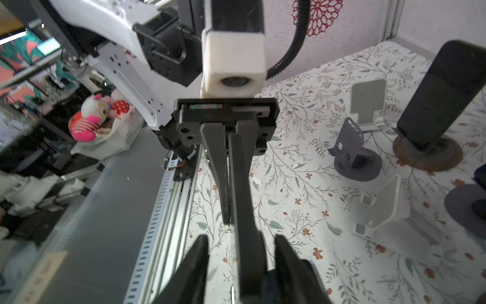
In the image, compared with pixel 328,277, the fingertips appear higher.
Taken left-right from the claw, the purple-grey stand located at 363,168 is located 26 cm right.
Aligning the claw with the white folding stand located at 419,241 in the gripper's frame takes 26 cm right and 14 cm down.
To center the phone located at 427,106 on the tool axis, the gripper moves 30 cm right and 2 cm up.
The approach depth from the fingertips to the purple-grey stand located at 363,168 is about 23 cm.
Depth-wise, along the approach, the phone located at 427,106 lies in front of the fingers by 20 cm.
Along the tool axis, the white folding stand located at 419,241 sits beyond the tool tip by 10 cm.
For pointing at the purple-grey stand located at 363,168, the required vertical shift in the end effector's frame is down.
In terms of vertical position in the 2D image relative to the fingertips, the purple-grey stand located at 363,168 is further up.
